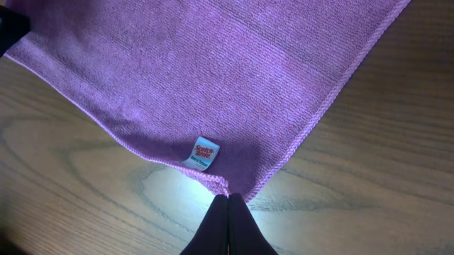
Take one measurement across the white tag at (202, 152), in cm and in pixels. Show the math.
Physical size ≈ 2.6 cm
Endpoints: (192, 168), (211, 141)
Apparent size = √((211 − 192)² + (168 − 141)²) = 33 px
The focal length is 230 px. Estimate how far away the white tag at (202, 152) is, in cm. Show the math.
Depth = focal length × physical size / apparent size = 230 × 2.6 / 33 = 18.1 cm
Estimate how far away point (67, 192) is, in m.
0.257
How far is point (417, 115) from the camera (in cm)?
14.2
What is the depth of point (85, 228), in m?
0.256
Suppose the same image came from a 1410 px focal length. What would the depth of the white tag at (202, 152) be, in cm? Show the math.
Depth = focal length × physical size / apparent size = 1410 × 2.6 / 33 = 111.1 cm
